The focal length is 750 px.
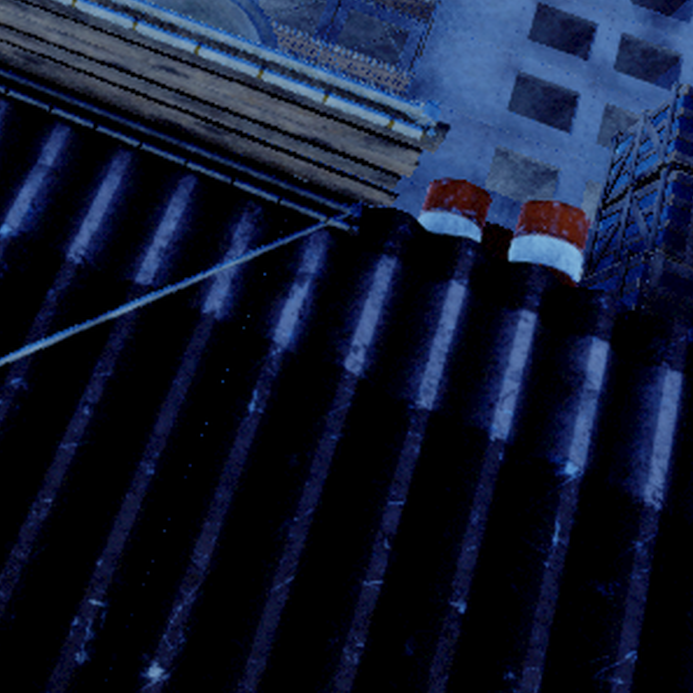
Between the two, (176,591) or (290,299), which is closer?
(176,591)

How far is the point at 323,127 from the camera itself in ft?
14.1

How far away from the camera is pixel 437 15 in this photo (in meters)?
33.8

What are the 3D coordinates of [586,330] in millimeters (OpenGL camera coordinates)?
(1579, 174, -5644)

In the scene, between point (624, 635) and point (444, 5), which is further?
point (444, 5)

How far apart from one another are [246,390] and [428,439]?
1206 mm

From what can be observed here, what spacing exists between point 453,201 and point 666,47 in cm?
3492

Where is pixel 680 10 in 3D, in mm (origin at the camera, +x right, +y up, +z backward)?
(16539, 17071, -39146)

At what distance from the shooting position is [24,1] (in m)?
3.86

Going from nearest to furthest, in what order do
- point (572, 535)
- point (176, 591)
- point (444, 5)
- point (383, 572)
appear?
1. point (176, 591)
2. point (383, 572)
3. point (572, 535)
4. point (444, 5)

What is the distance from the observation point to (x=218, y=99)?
4341 millimetres

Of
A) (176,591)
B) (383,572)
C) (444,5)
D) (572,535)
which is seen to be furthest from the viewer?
(444,5)

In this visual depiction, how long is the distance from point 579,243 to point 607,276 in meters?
0.86

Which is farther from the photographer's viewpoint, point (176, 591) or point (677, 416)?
point (677, 416)

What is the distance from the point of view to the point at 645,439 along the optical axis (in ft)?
18.4

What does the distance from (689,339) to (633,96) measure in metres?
33.2

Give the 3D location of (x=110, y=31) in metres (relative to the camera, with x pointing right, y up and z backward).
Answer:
(-1.34, 1.81, -3.91)

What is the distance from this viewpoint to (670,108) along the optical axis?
24.2 feet

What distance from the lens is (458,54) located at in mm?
33604

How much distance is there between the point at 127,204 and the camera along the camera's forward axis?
16.6 ft

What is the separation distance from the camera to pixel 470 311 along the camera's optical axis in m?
5.53

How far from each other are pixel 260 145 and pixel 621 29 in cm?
3643

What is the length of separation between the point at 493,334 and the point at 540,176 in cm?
3206
